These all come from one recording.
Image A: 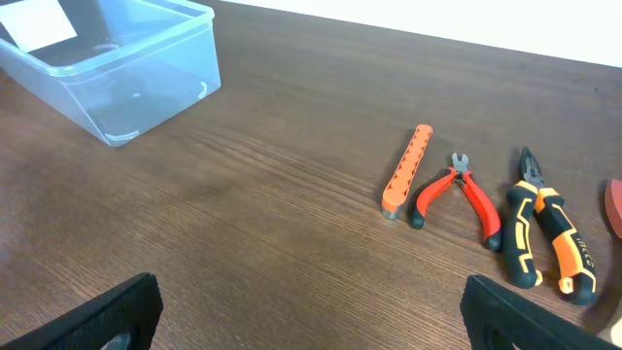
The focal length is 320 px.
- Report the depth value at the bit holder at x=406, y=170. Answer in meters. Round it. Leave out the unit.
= 0.29
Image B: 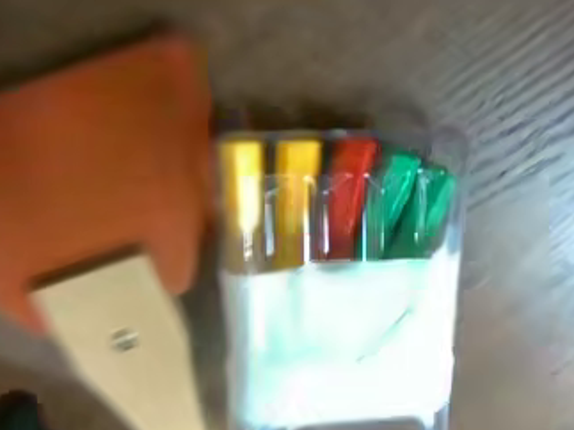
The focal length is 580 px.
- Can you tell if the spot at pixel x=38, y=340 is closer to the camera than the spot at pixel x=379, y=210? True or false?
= false
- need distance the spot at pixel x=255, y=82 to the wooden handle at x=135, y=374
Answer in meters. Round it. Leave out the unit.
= 0.10
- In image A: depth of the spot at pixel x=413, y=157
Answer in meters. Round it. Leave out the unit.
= 0.30
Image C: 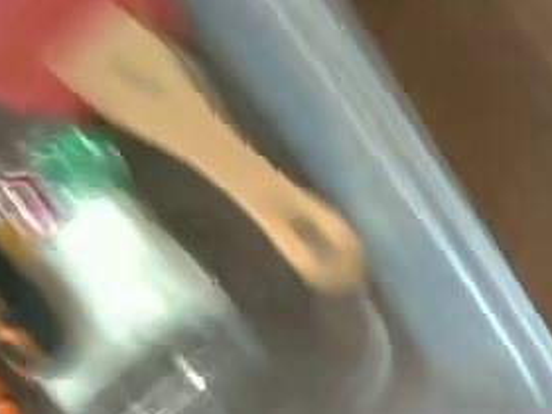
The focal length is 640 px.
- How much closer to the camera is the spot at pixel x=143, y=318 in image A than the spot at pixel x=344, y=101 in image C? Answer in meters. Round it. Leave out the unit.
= 0.17
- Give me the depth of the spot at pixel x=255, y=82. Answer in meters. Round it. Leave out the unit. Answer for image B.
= 0.17
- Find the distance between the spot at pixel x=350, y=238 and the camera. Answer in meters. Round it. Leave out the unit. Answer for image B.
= 0.17
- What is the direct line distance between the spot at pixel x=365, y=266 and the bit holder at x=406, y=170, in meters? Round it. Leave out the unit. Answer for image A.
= 0.10
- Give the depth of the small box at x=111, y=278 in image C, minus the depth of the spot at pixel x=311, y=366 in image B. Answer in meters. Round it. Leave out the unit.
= 0.04
